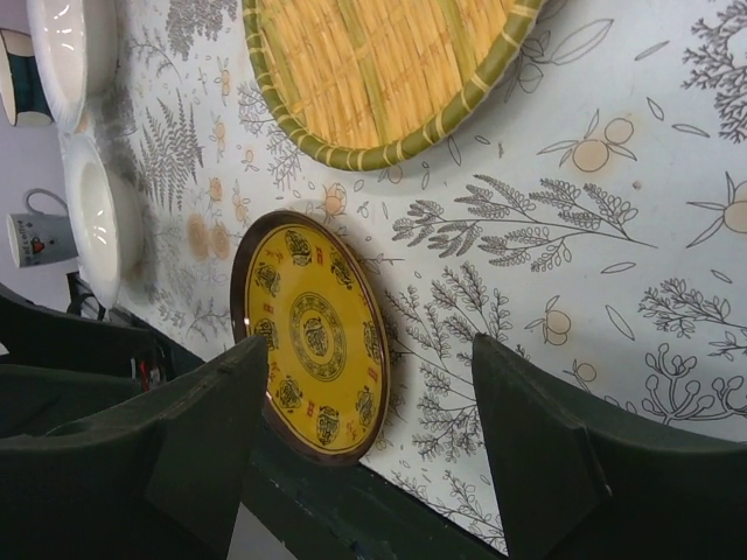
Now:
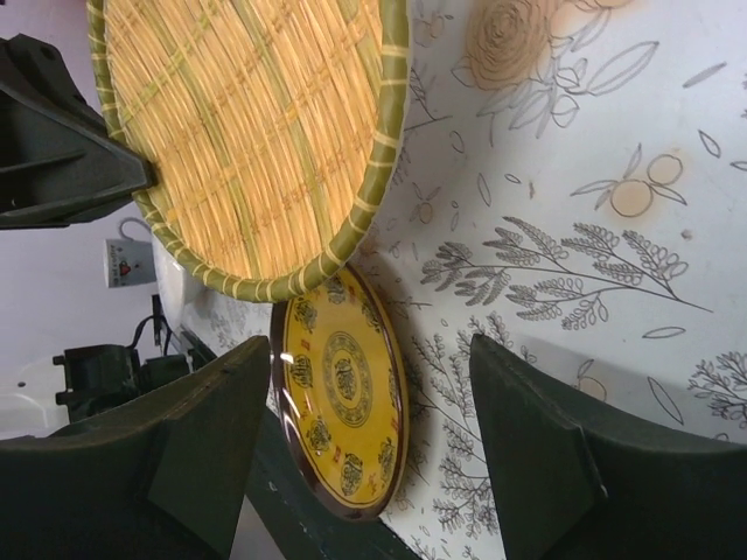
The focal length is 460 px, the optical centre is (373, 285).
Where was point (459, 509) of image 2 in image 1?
[438, 439]
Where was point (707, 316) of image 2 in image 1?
[653, 251]
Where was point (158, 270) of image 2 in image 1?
[79, 244]
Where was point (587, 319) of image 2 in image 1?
[553, 261]
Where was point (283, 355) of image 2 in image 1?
[245, 320]
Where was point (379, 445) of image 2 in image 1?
[356, 394]
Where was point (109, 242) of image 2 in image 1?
[14, 217]
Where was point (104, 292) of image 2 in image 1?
[15, 271]
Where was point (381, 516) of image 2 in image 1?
[360, 459]
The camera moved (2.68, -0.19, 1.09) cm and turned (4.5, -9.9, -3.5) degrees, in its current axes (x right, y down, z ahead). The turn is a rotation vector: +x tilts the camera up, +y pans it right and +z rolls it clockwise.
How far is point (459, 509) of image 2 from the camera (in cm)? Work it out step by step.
In image 1: (438, 439)
Lens distortion: small
Corrected for the turn = (438, 439) rotated by (-4.5, 9.9, 3.5) degrees = (514, 494)
Disparity in x = 514 - 459 = 55 px
Pixels from centre = 514 - 373 = 141 px
Depth = (focal length × move right - pixels from centre × move ahead) / disparity = (460 × 2.68 - 141 × 1.09) / 55 = (1232.8 - 153.69) / 55 = 1079.11 / 55 = 19.6 cm
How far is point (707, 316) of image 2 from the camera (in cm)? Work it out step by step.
In image 1: (653, 251)
Lens distortion: small
Corrected for the turn = (653, 251) rotated by (-4.5, 9.9, 3.5) degrees = (776, 307)
Disparity in x = 776 - 707 = 69 px
Pixels from centre = 776 - 373 = 403 px
Depth = (focal length × move right - pixels from centre × move ahead) / disparity = (460 × 2.68 - 403 × 1.09) / 69 = (1232.8 - 439.27) / 69 = 793.53 / 69 = 11.5 cm
